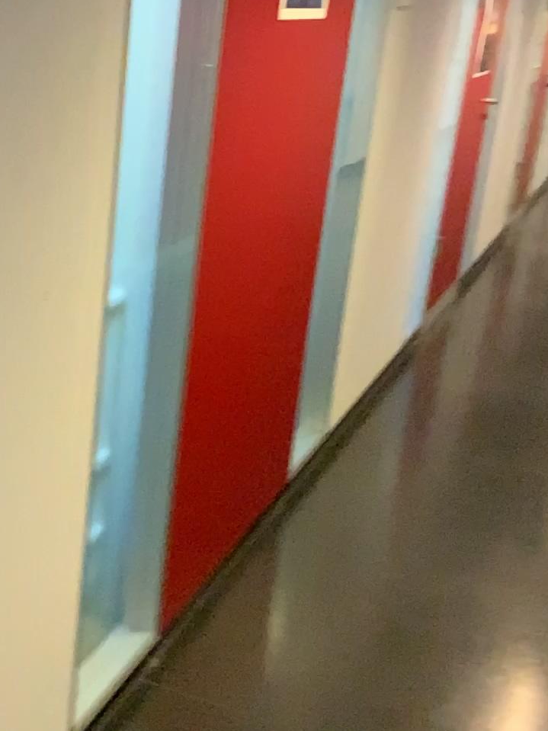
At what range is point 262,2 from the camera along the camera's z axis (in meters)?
2.66

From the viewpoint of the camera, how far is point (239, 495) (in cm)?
327

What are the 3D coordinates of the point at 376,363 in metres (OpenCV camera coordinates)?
(0.40, -0.01, 4.78)

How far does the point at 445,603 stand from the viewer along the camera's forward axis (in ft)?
10.9

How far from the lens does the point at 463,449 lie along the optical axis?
442cm

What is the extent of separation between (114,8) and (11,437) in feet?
2.22

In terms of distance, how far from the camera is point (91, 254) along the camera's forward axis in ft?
6.38

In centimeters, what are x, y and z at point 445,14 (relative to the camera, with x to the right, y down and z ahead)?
(56, -115, 405)

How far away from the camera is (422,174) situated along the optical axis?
433 cm

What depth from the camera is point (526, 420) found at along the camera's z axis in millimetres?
4820

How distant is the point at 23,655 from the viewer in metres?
2.10

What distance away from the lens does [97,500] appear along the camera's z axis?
2657 millimetres

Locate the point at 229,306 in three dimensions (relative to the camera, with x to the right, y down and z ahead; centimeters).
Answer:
(-10, -13, 270)

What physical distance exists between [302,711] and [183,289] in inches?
38.6
